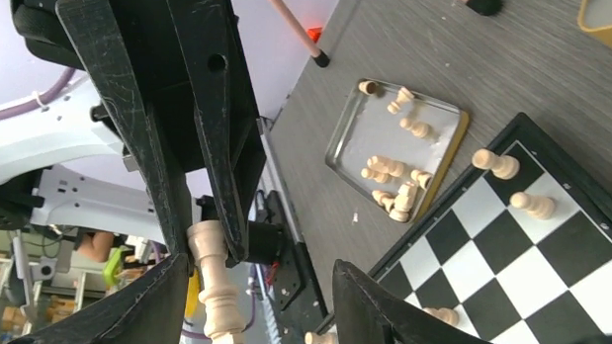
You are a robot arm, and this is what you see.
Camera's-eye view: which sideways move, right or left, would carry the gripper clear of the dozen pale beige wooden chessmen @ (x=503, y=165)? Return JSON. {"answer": "left"}
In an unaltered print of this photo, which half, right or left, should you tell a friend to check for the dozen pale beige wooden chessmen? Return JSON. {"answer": "right"}
